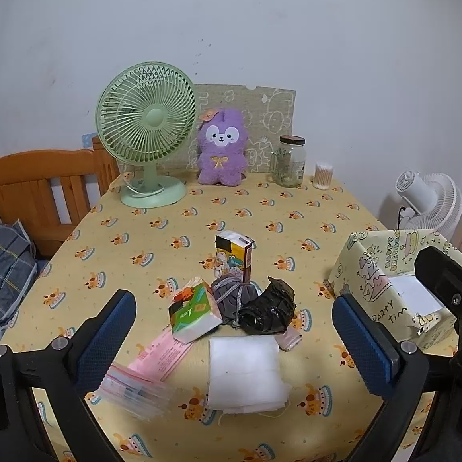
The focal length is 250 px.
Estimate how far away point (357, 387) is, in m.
0.198
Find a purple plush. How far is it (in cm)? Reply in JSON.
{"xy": [223, 135], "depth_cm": 63.3}
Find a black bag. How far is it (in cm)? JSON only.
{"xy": [269, 313], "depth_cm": 24.4}
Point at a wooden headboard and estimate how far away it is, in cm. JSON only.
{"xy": [30, 198], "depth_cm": 70.6}
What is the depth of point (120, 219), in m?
0.494
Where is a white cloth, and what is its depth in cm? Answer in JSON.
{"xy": [245, 380], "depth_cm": 19.4}
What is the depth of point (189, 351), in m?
0.245
